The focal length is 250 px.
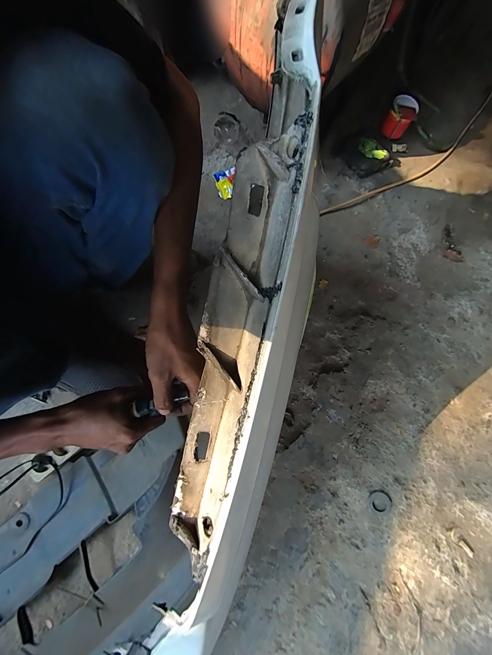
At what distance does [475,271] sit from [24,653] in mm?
1215

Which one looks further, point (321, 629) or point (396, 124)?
point (396, 124)

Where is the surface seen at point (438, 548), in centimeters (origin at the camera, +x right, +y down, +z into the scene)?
(37.9, 43.7, 49.4)

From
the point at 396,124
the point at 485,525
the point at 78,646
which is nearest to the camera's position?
the point at 78,646

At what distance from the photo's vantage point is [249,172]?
13.4 cm

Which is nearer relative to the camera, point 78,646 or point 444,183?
point 78,646

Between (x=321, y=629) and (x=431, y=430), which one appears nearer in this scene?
(x=321, y=629)

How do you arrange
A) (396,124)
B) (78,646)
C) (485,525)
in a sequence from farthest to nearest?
1. (396,124)
2. (485,525)
3. (78,646)

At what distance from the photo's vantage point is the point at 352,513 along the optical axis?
1.666 ft

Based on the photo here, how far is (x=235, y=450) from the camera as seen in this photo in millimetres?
130

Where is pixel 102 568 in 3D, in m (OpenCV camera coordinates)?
(-0.276, 0.464, 0.483)

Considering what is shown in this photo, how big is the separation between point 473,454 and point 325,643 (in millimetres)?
468

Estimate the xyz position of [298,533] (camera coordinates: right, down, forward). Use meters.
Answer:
(0.102, 0.400, 0.486)

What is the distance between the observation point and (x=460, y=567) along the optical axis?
1.607 feet

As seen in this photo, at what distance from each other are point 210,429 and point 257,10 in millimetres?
644

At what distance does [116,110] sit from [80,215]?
0.322 feet

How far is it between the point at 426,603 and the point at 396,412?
34.5 centimetres

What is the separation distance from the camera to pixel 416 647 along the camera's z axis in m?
0.456

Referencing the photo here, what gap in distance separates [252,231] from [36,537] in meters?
0.701

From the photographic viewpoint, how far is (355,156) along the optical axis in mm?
710

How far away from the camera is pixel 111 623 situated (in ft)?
1.407

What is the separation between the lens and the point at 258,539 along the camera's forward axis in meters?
0.484

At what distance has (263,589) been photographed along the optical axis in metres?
0.463
